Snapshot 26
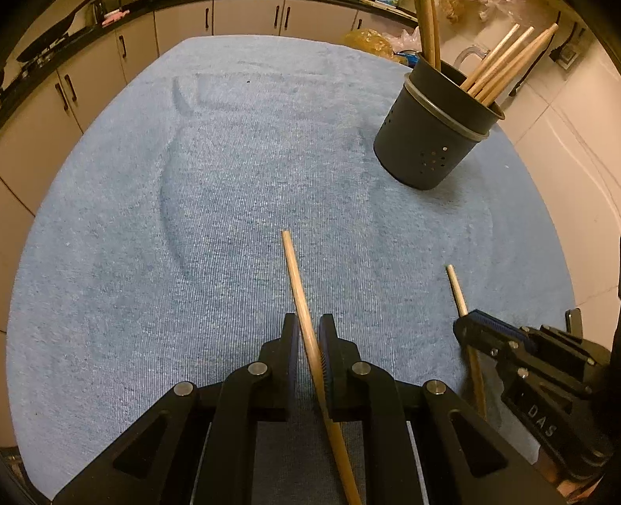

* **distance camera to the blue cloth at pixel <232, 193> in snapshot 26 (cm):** 15.3
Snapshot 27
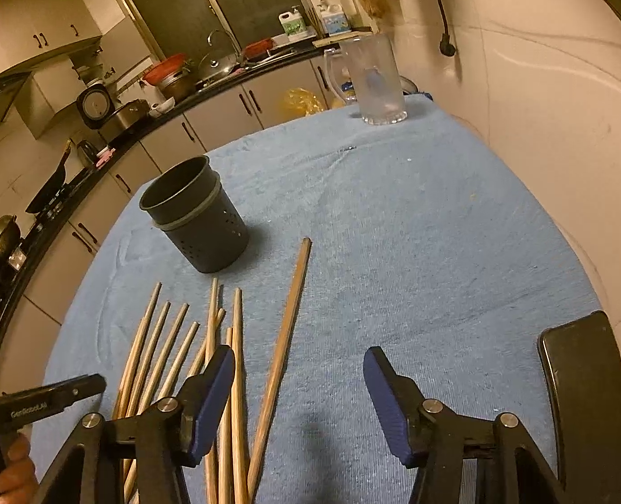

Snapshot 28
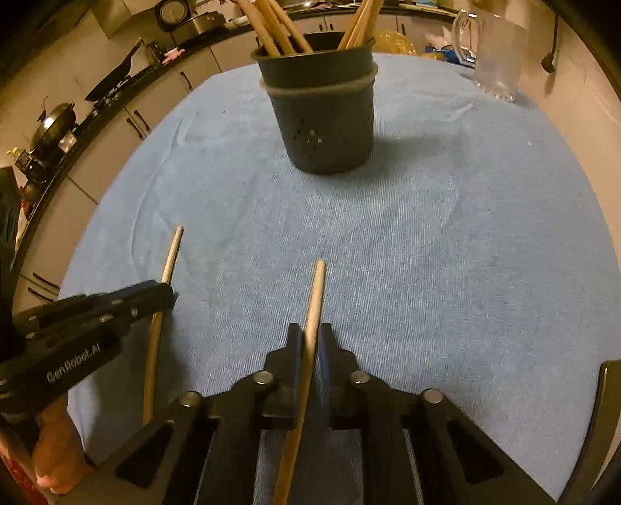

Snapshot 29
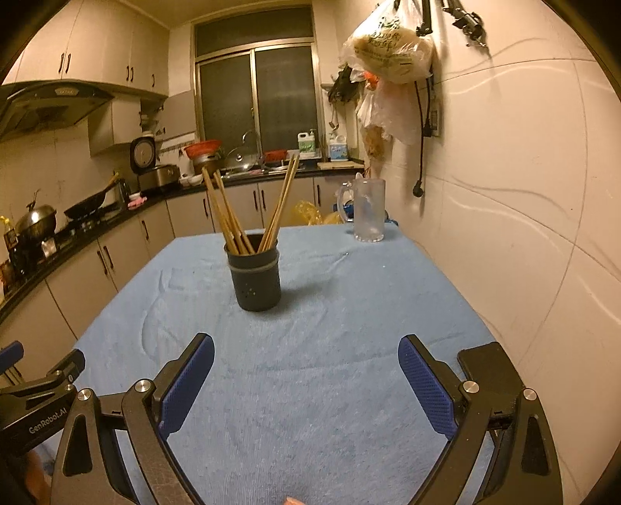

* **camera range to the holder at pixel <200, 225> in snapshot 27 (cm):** 23.8
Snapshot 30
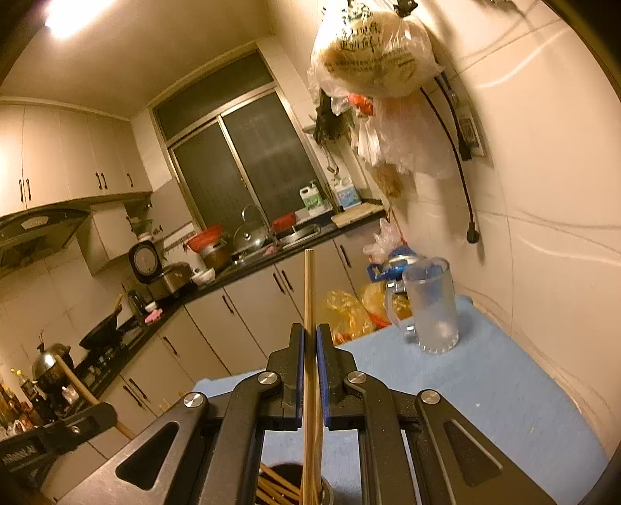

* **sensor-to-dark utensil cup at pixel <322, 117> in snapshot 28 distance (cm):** 12.6
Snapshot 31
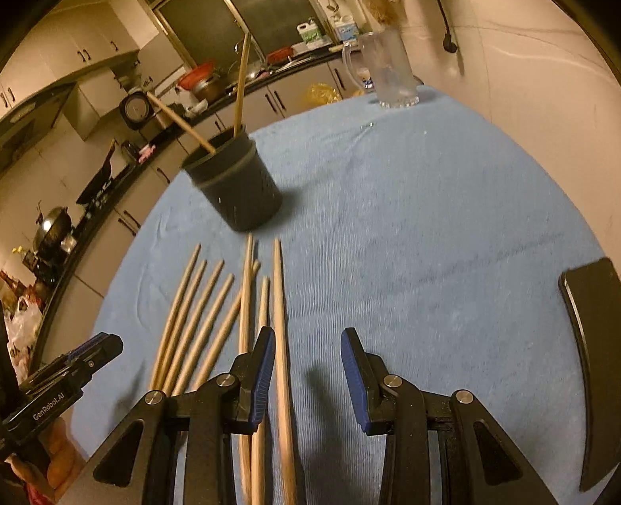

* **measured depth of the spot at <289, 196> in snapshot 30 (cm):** 187.8
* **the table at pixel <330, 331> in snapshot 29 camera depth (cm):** 31.6
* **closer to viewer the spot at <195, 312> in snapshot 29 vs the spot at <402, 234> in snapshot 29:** spot at <195, 312> in snapshot 29
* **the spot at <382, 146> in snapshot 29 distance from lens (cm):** 100.5
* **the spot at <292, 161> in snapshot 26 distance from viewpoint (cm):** 17.5
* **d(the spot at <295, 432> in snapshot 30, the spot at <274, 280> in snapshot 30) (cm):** 111.6
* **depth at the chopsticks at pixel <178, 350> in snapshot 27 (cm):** 22.1
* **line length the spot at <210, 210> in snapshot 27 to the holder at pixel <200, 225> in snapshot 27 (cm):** 1.6
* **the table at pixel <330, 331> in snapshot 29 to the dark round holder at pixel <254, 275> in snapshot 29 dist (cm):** 13.0
